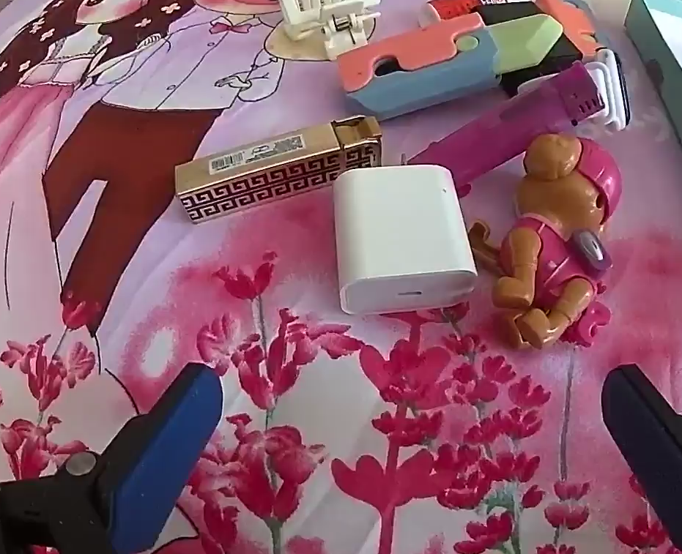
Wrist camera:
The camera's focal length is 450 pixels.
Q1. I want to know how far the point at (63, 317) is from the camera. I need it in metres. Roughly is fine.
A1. about 0.15 m

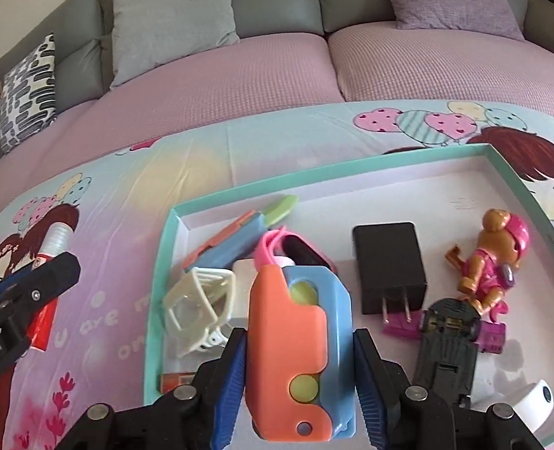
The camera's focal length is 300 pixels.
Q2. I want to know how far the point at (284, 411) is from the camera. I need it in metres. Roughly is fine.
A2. about 0.09 m

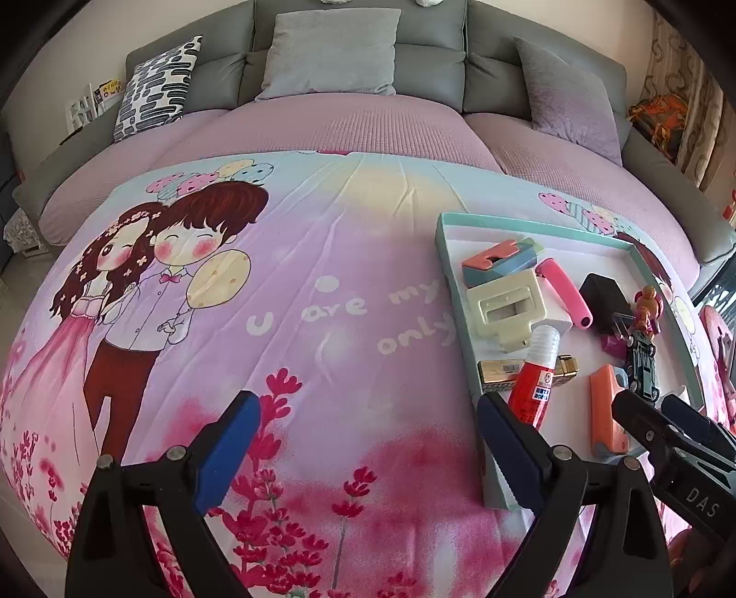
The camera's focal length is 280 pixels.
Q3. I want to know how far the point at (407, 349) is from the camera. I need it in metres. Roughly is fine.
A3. about 0.19 m

